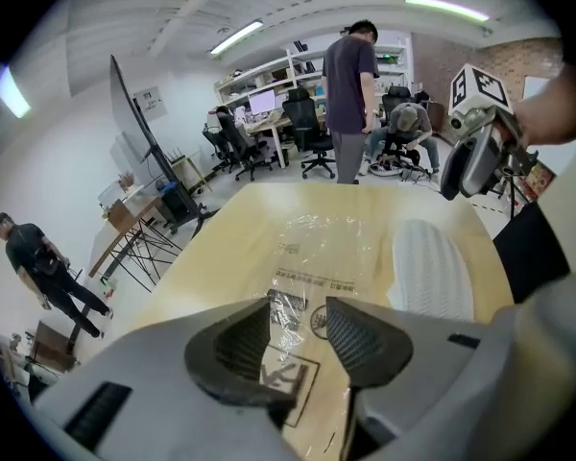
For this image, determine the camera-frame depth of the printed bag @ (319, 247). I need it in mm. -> 229 millimetres.
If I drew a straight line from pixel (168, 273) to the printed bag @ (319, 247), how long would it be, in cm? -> 31.4 centimetres.
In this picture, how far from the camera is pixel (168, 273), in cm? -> 25.8 centimetres.
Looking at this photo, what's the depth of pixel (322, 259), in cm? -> 21.2 centimetres.
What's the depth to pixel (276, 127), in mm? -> 2103 millimetres.
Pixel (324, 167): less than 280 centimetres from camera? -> Yep.
